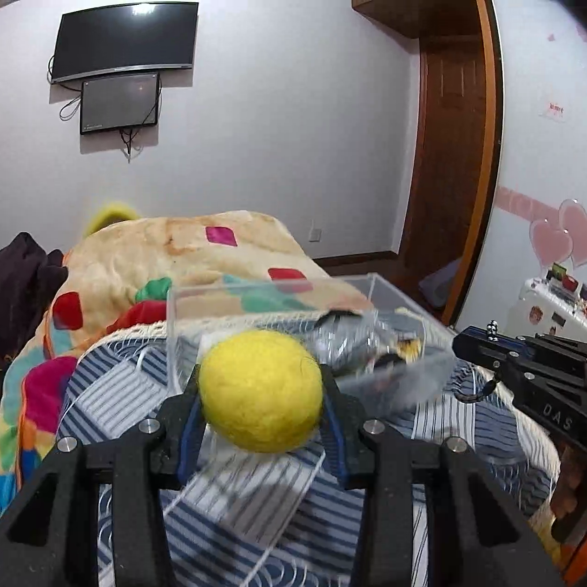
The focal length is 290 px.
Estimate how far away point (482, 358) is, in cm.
14.8
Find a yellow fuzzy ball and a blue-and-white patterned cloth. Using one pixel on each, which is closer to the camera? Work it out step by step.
Yellow fuzzy ball: pixel (258, 380), depth ≈ 8.8 cm
Blue-and-white patterned cloth: pixel (256, 527), depth ≈ 14.7 cm
Compare the depths: 8.8 < 14.7
Closer: yellow fuzzy ball
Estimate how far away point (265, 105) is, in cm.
132.5
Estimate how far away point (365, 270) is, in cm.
207.0
